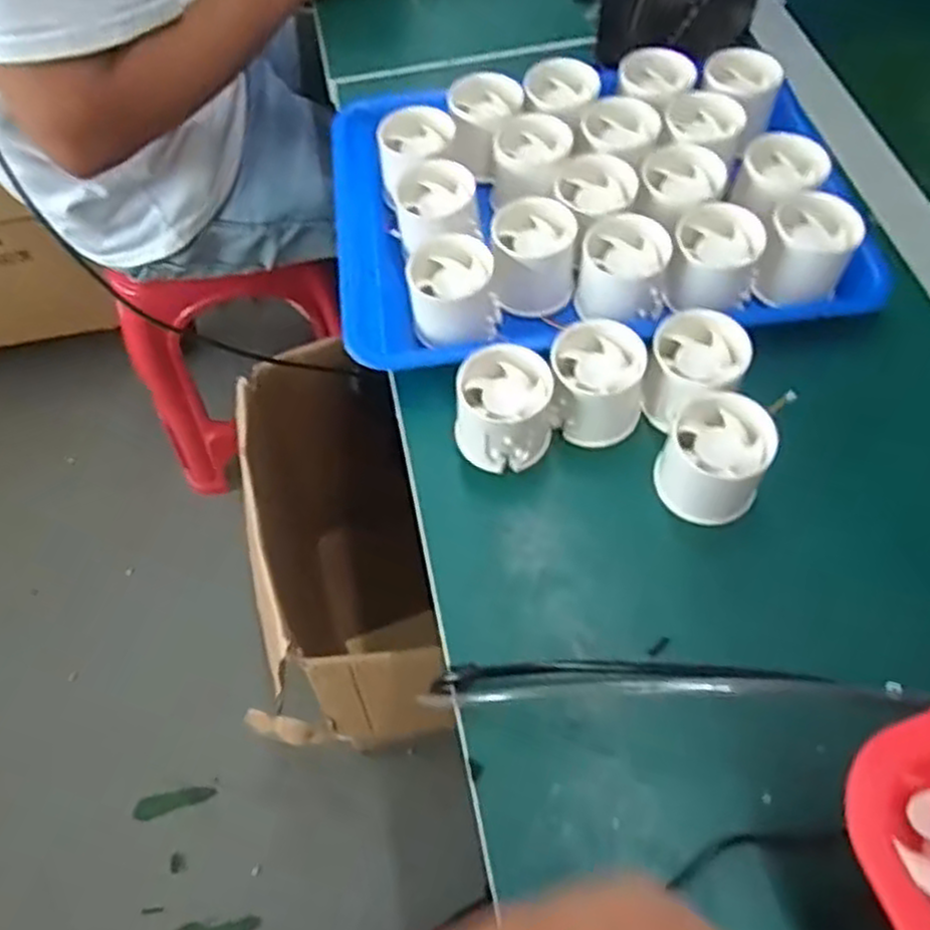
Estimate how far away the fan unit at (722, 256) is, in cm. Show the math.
Edge pixels: (717, 201), (717, 311)
Actual size ~ 6.8 cm
Apparent size = 311 - 201 = 110 px
Focal length ~ 780 px
Depth = focal length * actual size / apparent size = 780 * 6.8 / 110 = 48.2 cm
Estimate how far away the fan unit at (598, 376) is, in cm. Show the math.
Edge pixels: (598, 319), (598, 449)
Actual size ~ 7.5 cm
Apparent size = 449 - 319 = 130 px
Depth = focal length * actual size / apparent size = 780 * 7.5 / 130 = 45.0 cm
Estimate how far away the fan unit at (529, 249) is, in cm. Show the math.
Edge pixels: (534, 196), (534, 318)
Actual size ~ 7.7 cm
Apparent size = 318 - 196 = 122 px
Depth = focal length * actual size / apparent size = 780 * 7.7 / 122 = 49.2 cm
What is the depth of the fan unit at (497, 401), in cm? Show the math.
Edge pixels: (500, 344), (500, 475)
Actual size ~ 7.4 cm
Apparent size = 475 - 344 = 131 px
Depth = focal length * actual size / apparent size = 780 * 7.4 / 131 = 44.1 cm
